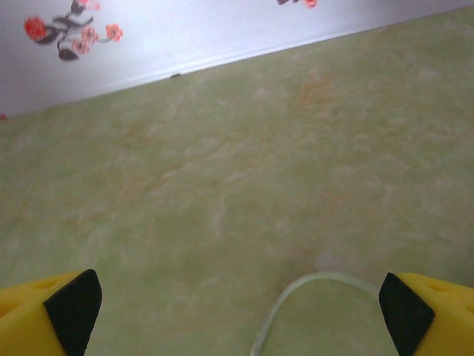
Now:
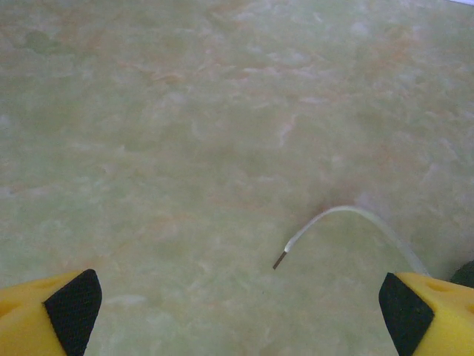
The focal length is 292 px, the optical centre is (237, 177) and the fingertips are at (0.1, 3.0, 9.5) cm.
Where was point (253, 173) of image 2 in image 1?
[195, 280]
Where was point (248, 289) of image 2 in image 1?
out of view
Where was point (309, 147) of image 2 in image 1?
[247, 225]
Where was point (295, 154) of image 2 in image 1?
[234, 239]
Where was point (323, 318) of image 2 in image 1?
out of view
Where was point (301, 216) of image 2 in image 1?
[260, 310]
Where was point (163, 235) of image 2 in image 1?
out of view
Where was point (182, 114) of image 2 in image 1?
[110, 246]
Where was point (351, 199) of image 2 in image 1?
[311, 264]
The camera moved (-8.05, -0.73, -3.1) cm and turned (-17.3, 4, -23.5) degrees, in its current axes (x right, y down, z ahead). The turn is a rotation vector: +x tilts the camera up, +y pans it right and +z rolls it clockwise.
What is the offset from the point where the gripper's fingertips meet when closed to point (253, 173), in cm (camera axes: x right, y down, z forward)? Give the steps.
Match in image 1: (195, 280)
Lens distortion: small
Without the rotation = (195, 280) rotated by (17.3, -4, 23.5) degrees = (158, 163)
Parallax in x = 158 - 253 = -95 px
Pixels from centre = 158 - 237 = -79 px
Depth = (focal length * move right - pixels from centre * move ahead) / parallax = (292 * (-8.05) - (-79) * (-3.1)) / (-95) = (-2350.6 - 244.9) / (-95) = -2595.5 / (-95) = 27.3 cm
Right of the camera = (x - centre x) * depth / focal length = (253 - 237) * 27.3 / 292 = 1.5 cm
Down from the camera = (y - centre y) * depth / focal length = (173 - 177) * 27.3 / 292 = -0.4 cm
Offset = (right, down, depth) - fingertips = (1.5, -0.4, 27.3) - (0.1, 3.0, 9.5) = (1.4, -3.4, 17.8) cm
Between the fingers? no
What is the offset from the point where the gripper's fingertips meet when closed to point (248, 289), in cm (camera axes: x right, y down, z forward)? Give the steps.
Match in image 1: out of view, so can't triangulate
Depth by eye ≈ 23.2 cm
Right of the camera = (x - centre x) * depth / focal length = (248 - 237) * 23.2 / 292 = 0.9 cm
Down from the camera = (y - centre y) * depth / focal length = (289 - 177) * 23.2 / 292 = 8.9 cm
Offset = (right, down, depth) - fingertips = (0.9, 8.9, 23.2) - (0.1, 3.0, 9.5) = (0.8, 5.9, 13.7) cm
Between the fingers? no
